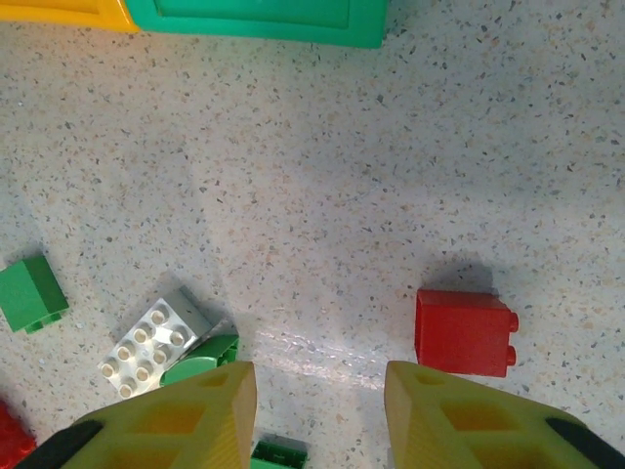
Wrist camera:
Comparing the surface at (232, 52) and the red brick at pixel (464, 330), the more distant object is the surface at (232, 52).
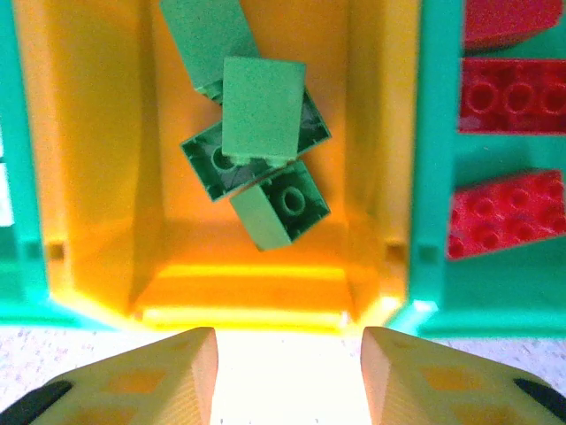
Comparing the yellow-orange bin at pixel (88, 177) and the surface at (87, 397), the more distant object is the yellow-orange bin at pixel (88, 177).
